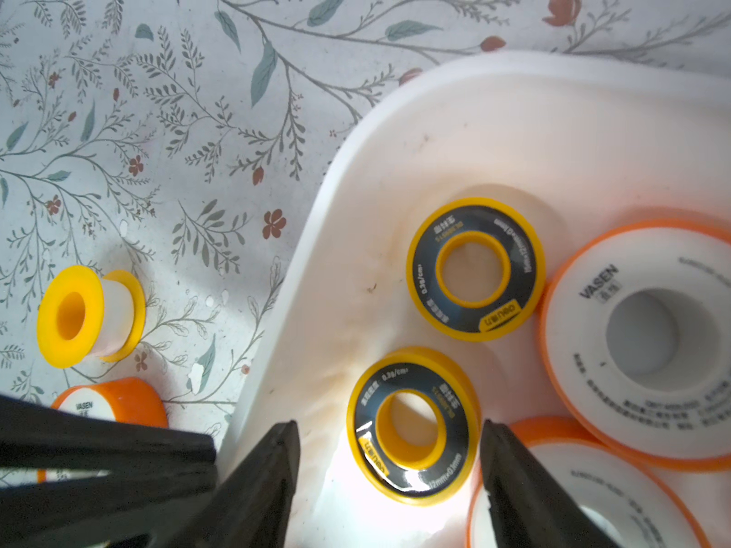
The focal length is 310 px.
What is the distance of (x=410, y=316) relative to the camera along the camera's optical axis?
0.144m

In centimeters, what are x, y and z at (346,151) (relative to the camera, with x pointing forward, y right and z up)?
(9.4, -0.5, 3.5)

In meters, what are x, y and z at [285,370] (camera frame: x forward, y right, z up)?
(0.105, -0.026, -0.030)

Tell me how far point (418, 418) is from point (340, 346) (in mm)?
47

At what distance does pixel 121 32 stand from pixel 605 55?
0.336 meters

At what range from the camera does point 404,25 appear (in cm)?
16.5

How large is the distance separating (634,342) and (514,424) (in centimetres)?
5.5

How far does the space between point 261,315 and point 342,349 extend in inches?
2.80

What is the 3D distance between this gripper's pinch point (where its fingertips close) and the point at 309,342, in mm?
41

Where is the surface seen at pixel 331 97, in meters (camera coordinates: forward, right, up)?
(0.178, -0.019, 0.095)

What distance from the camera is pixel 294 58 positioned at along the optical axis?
7.48 inches

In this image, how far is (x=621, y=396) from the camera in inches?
3.70

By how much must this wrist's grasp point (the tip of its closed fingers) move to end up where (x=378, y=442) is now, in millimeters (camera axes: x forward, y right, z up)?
(33, -2, -16)

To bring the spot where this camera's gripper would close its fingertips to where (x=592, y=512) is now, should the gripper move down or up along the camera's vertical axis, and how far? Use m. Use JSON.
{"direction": "down", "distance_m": 0.024}

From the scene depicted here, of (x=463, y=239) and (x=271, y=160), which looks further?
(x=271, y=160)

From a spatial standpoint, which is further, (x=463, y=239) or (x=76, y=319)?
(x=76, y=319)

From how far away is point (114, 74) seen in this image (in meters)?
0.252

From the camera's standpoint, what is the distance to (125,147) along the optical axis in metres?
0.239

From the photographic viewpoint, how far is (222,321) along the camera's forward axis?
7.56 inches

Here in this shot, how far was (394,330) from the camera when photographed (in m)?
0.146

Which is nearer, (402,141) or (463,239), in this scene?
(402,141)

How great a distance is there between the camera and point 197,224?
0.677ft

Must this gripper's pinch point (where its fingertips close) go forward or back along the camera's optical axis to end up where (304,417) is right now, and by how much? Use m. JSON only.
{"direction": "forward", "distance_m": 0.031}

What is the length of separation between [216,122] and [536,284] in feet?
0.697

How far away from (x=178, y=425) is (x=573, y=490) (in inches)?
8.20

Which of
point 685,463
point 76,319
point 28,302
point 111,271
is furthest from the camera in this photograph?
point 28,302

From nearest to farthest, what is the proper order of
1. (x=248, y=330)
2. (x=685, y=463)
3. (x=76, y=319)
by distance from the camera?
(x=685, y=463), (x=248, y=330), (x=76, y=319)
